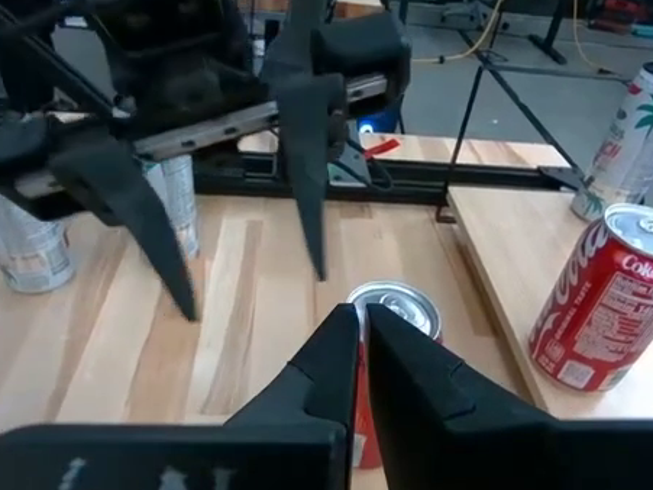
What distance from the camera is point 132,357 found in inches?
14.52

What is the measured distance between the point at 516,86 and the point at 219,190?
3335 mm

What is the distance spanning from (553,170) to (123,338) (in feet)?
1.84

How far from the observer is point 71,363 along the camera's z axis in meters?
0.36

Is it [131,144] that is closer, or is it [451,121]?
[131,144]

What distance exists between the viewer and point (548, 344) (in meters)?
0.32

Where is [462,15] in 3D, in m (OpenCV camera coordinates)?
(1.282, -2.161, 4.429)

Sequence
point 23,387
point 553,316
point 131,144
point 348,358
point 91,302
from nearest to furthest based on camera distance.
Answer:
1. point 348,358
2. point 131,144
3. point 553,316
4. point 23,387
5. point 91,302

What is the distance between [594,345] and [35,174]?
32.1 centimetres

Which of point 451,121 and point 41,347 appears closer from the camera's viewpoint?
point 41,347

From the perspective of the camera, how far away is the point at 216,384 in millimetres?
358

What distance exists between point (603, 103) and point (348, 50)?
3.70 meters

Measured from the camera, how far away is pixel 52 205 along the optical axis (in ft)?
0.72

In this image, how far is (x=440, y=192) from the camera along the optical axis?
0.57 meters

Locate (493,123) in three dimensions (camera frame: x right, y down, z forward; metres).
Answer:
(1.009, -0.733, 2.857)

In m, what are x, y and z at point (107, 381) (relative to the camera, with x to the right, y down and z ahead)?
(-0.163, 0.102, 0.350)

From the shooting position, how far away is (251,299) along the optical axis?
1.412 ft

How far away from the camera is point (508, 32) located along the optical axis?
4.38 m

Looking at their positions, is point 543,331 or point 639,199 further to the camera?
point 639,199

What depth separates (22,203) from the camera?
20.9 centimetres

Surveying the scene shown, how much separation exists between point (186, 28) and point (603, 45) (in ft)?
16.41

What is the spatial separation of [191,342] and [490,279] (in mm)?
262

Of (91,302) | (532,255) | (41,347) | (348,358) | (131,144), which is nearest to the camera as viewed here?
(348,358)
